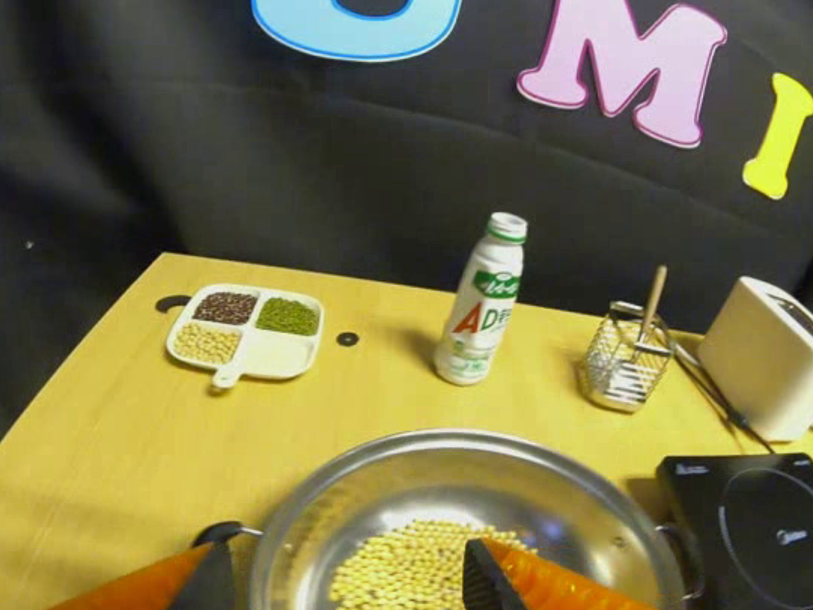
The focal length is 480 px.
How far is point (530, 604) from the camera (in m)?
0.10
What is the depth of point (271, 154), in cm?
64.1
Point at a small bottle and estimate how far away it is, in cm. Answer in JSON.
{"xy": [494, 271], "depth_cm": 44.0}
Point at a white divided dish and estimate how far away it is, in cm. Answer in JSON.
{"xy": [273, 354], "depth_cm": 48.6}
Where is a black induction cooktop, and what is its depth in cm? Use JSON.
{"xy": [727, 505], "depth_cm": 30.5}
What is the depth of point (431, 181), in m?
0.68
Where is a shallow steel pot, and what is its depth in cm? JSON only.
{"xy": [487, 478], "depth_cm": 34.6}
